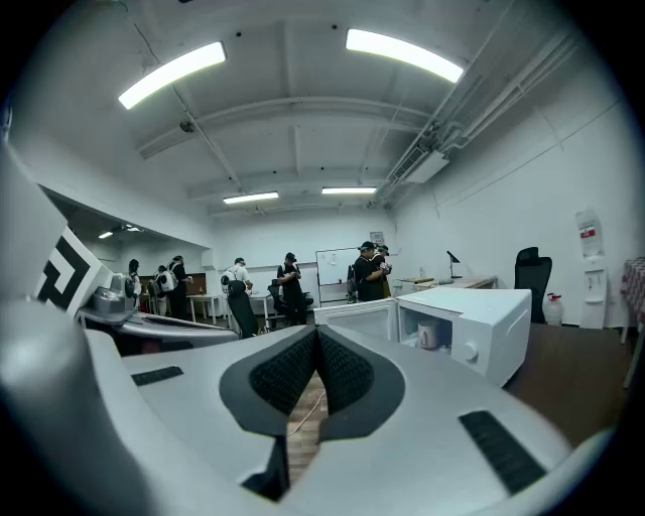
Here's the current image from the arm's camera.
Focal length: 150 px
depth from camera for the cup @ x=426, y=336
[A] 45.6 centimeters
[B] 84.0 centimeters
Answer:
A
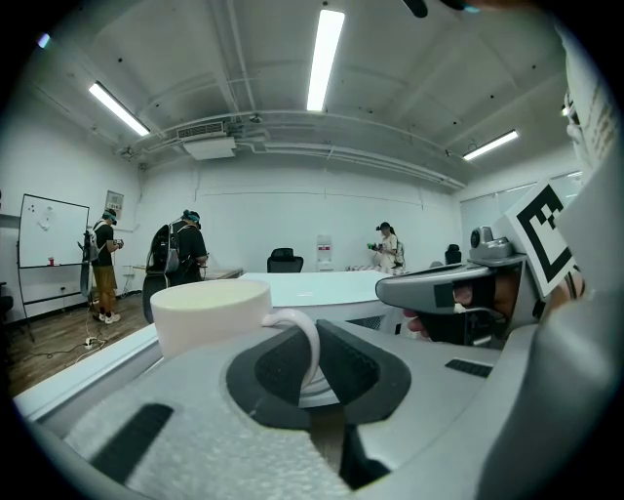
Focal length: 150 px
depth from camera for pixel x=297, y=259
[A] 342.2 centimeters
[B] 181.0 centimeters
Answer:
B
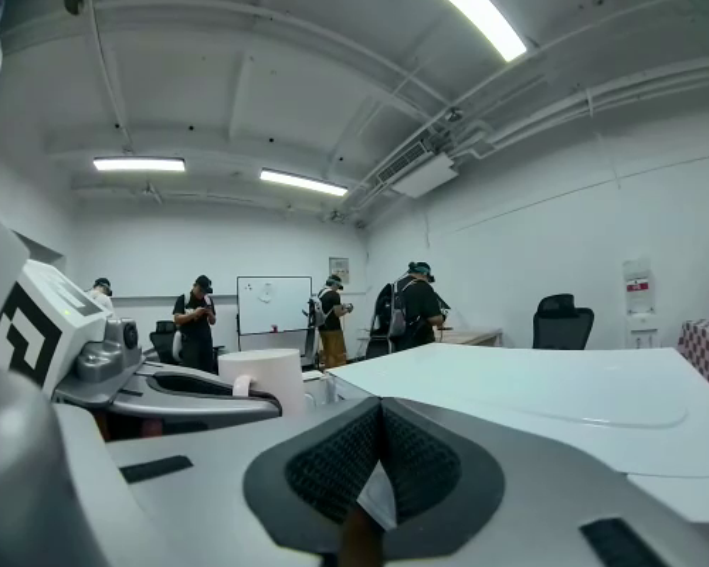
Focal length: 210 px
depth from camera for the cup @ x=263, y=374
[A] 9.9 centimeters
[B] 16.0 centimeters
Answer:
B
